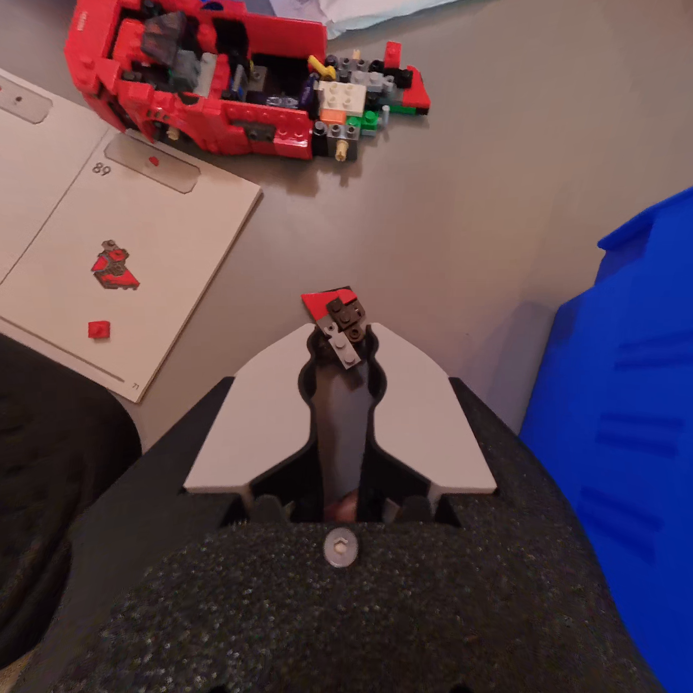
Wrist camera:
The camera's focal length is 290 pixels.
<question>What's the z-distance of the spot at (264, 523) from the camera? Use millimetres.</question>
<answer>56</answer>
<question>Between the spot at (257, 309) and the spot at (469, 478), how far is it? Use millimetres.</question>
<answer>121</answer>
<question>The spot at (406, 78) and the spot at (469, 478): which is further from the camera?</question>
<answer>spot at (406, 78)</answer>
<question>Which has the lower depth value, the spot at (257, 309) or the spot at (237, 390)?</question>
<answer>spot at (237, 390)</answer>
<question>How far away from the viewer does the spot at (310, 455) sit? Use millimetres.</question>
<answer>72</answer>
<question>Find the depth of the spot at (240, 140). Use millimetres.</question>
<answer>148</answer>
